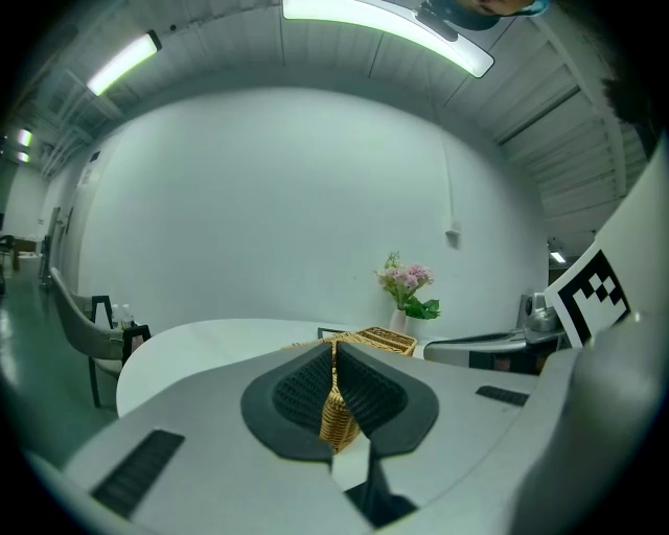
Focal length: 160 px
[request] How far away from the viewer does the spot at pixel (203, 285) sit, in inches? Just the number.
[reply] 24.7
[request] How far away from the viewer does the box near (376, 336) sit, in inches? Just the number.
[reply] 14.3
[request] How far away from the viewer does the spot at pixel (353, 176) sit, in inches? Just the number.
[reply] 29.1
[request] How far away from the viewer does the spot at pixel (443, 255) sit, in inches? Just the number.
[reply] 31.2
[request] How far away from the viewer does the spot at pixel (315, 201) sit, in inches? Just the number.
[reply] 27.8
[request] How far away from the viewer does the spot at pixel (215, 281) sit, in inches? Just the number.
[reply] 25.1
